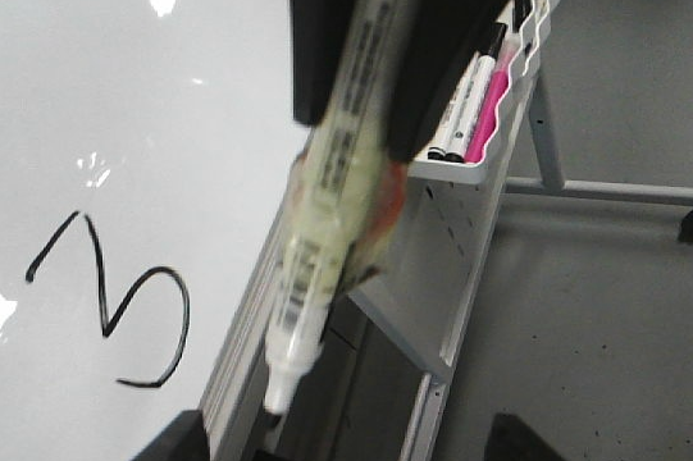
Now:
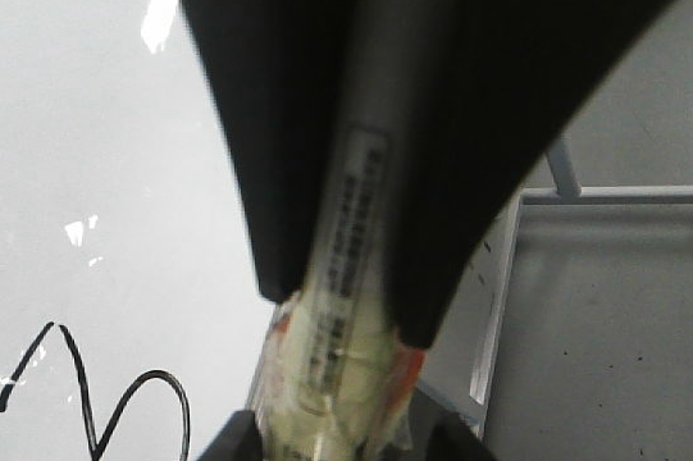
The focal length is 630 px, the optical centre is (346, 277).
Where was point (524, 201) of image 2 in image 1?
[507, 189]
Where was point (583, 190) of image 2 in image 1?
[567, 182]
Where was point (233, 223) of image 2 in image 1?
[241, 147]
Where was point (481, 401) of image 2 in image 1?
[449, 364]
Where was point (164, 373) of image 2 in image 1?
[170, 270]
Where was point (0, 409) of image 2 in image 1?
[28, 280]
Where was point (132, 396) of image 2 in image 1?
[141, 285]
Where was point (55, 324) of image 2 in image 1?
[80, 214]
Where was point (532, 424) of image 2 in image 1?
[497, 401]
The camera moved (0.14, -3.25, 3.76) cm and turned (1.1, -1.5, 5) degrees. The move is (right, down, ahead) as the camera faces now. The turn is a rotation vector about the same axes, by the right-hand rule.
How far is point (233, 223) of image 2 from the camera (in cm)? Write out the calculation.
Same point in image 1: (241, 147)
Lens distortion: small
With the camera's turn undone = (241, 147) rotated by (-1.1, 1.5, -5) degrees = (248, 169)
Shift in y = 169 - 223 = -54 px
Pixels from centre = 169 - 277 = -108 px
Depth = (focal length · move down - pixels from centre · move ahead) / shift = (630 · (-3.25) - (-108) · 3.76) / (-54) = (-2047.5 - (-406.08)) / (-54) = -1641.42 / (-54) = 30.4 cm
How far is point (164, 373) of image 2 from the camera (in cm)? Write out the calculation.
Same point in image 1: (170, 270)
Lens distortion: small
With the camera's turn undone = (170, 270) rotated by (-1.1, 1.5, -5) degrees = (188, 297)
Shift in y = 297 - 373 = -76 px
Pixels from centre = 297 - 277 = 20 px
Depth = (focal length · move down - pixels from centre · move ahead) / shift = (630 · (-3.25) - 20 · 3.76) / (-76) = (-2047.5 - 75.2) / (-76) = -2122.7 / (-76) = 27.9 cm
